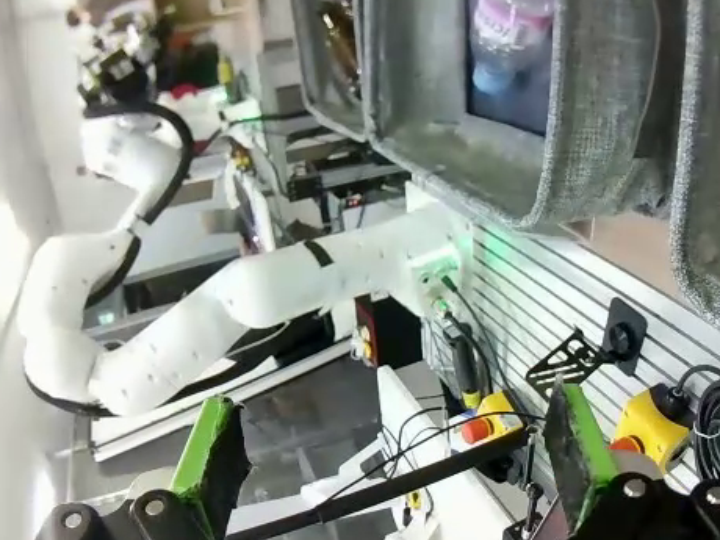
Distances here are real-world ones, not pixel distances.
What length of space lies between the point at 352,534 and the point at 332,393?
176.0 cm

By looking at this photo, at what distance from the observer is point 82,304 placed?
2.840 feet

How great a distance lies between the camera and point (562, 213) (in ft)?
0.986

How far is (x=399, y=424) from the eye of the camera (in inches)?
43.34

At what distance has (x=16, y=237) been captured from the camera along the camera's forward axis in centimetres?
358.7

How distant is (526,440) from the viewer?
679 mm

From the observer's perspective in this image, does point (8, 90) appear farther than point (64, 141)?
No

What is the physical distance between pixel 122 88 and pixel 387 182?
2223 mm

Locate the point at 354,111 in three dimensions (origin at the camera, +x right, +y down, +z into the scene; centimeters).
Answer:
(-0.8, -22.1, 77.9)

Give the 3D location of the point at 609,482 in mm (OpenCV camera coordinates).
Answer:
(48, 41, 97)

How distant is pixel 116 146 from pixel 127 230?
0.145 m

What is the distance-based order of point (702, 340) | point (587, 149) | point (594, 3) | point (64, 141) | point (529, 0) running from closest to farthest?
point (594, 3) < point (587, 149) < point (529, 0) < point (702, 340) < point (64, 141)

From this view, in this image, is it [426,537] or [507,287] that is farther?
[426,537]

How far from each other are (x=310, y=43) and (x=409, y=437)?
0.732 meters

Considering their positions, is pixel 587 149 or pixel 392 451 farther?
pixel 392 451

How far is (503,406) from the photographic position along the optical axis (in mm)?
863

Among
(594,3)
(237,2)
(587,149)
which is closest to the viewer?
(594,3)

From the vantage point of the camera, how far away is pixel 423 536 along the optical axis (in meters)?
1.107

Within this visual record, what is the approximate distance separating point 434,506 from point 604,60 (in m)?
0.964

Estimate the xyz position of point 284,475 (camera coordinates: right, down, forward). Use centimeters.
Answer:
(-54.2, 144.5, 384.4)

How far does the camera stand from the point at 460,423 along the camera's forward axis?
35.68 inches

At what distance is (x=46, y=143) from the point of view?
14.989 feet

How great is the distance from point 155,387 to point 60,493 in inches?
125.88
